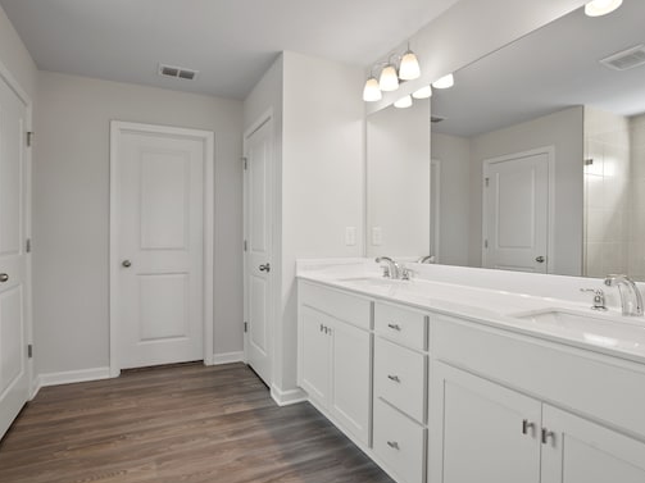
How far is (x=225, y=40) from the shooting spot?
251 cm

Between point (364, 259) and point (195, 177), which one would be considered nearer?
point (364, 259)

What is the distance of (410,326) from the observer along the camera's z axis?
1.58 metres

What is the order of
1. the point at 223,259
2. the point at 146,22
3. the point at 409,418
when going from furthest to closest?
the point at 223,259
the point at 146,22
the point at 409,418

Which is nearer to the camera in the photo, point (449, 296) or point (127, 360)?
point (449, 296)

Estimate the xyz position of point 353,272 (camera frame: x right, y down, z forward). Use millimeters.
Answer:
(214, 215, 2741)

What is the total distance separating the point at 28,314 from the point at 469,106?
10.4ft

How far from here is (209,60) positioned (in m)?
2.79

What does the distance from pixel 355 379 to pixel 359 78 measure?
209 cm

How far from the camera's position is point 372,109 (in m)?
2.80

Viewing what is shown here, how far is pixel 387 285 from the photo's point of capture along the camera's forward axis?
224 cm

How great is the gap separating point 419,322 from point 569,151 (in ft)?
3.08

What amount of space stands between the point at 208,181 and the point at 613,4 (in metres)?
2.93

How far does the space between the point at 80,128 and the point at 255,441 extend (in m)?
2.67

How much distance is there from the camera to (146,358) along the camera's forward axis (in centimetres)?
337

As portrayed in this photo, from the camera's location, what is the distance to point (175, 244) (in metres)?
3.42

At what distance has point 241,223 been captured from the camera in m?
3.59

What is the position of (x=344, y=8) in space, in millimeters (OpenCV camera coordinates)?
(118, -1271, 2140)

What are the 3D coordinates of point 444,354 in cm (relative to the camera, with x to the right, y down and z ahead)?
(44, 41, 141)

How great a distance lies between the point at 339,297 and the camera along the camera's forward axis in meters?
2.13

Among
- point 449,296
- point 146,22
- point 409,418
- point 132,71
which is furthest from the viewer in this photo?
point 132,71

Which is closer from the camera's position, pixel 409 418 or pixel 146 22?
pixel 409 418

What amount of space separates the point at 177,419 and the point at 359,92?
252cm
